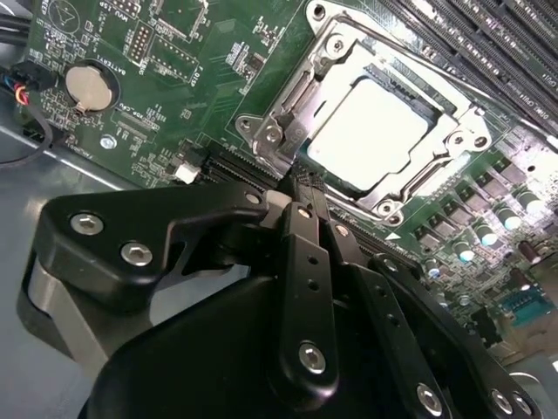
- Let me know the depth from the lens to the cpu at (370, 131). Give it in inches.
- 5.9 in.
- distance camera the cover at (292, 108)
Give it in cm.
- 15.0 cm.
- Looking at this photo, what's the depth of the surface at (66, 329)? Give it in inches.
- 2.7 in.
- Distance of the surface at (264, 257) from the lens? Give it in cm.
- 11.1 cm.
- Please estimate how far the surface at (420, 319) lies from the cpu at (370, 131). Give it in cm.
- 8.3 cm.
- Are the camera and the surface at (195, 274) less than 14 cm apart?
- Yes.
